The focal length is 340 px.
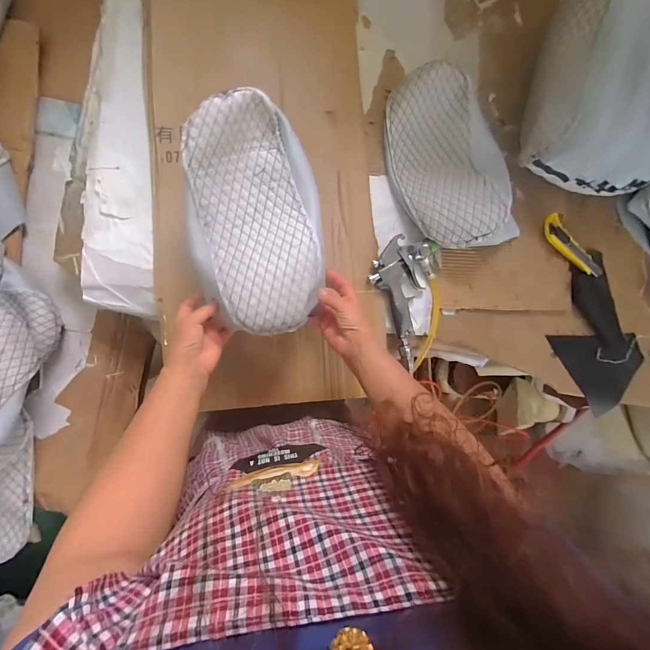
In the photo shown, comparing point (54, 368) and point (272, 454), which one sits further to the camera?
point (54, 368)

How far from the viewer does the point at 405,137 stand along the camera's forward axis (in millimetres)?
588

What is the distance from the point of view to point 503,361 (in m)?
0.635

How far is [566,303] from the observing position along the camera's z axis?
0.626 metres

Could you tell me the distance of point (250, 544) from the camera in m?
0.223

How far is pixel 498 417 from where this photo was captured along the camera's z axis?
133.1 centimetres

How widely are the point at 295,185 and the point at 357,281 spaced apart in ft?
0.615

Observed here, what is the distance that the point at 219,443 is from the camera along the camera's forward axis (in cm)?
51.7

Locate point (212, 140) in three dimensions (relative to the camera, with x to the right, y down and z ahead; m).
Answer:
(-0.147, -0.240, 0.428)

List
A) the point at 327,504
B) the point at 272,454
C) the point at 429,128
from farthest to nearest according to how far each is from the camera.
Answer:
the point at 429,128
the point at 272,454
the point at 327,504

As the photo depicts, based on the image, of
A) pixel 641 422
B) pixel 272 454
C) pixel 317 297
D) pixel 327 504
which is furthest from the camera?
pixel 641 422

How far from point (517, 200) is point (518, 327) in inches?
9.22

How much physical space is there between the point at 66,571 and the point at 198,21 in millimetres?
779

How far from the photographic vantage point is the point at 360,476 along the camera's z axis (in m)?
0.287

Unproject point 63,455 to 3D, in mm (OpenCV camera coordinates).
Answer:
(-486, 240, 628)

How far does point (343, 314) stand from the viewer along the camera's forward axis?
497 millimetres

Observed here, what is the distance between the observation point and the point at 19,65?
59.1 centimetres

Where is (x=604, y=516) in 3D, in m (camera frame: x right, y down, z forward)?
(1.044, 0.714, 1.322)

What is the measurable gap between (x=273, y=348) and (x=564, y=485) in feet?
4.651

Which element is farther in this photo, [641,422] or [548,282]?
[641,422]

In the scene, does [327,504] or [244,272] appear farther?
[244,272]

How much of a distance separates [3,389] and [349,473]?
0.537 metres

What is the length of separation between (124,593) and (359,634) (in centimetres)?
13.9
